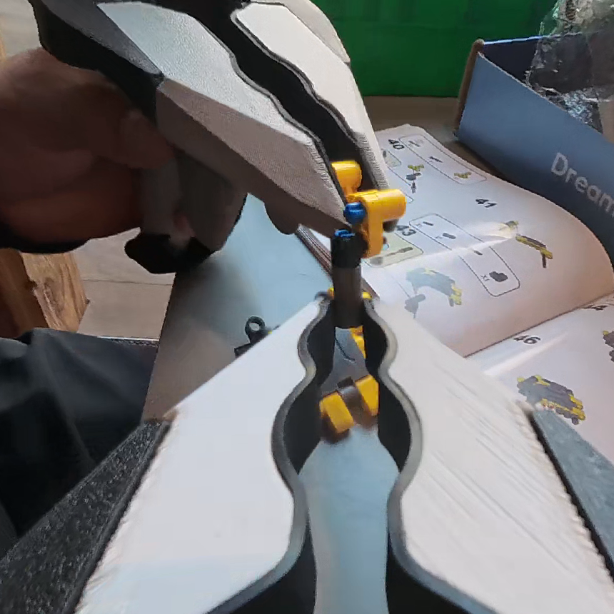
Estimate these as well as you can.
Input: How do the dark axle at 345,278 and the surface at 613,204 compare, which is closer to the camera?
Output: the dark axle at 345,278
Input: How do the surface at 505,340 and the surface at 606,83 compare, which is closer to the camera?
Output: the surface at 505,340
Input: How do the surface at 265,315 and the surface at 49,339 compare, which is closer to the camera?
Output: the surface at 265,315
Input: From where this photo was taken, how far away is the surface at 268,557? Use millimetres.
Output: approximately 69 millimetres
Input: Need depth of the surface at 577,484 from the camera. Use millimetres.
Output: approximately 78 millimetres
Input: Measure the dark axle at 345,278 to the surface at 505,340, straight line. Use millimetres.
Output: approximately 145 millimetres
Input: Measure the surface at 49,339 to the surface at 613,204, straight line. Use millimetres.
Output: approximately 330 millimetres
